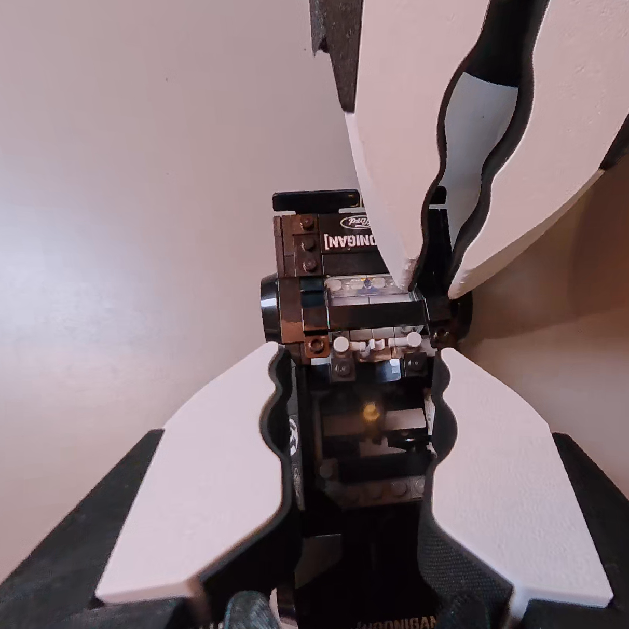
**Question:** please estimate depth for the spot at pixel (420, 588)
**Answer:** 12.0 centimetres

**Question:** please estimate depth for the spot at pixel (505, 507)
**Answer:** 6.6 centimetres

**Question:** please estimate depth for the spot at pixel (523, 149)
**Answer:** 10.4 centimetres

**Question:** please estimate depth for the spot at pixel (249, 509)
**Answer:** 7.0 centimetres

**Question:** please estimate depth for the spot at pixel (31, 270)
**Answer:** 18.9 centimetres

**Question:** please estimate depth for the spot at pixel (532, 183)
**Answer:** 10.7 centimetres

